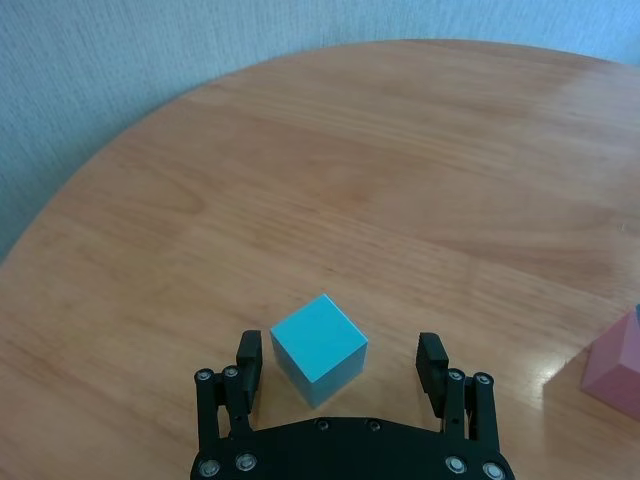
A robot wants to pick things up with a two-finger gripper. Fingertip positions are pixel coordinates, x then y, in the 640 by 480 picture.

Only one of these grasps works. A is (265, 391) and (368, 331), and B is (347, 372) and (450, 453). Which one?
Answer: A

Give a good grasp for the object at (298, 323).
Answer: [[269, 394], [362, 327]]

